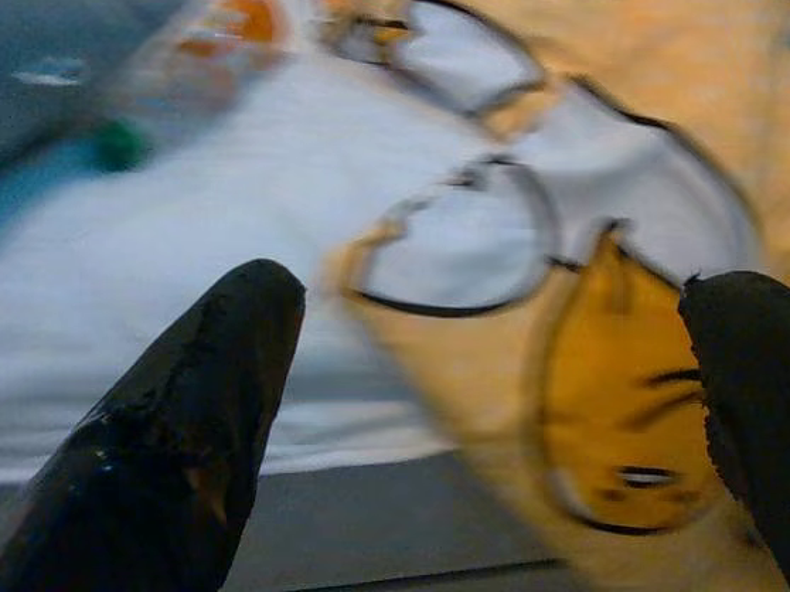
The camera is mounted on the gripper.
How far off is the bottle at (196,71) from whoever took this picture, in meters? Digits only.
0.381

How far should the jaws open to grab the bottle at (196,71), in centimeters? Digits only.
6.6

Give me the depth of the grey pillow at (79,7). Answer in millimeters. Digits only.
315

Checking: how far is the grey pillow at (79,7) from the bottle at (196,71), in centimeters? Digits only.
7.6

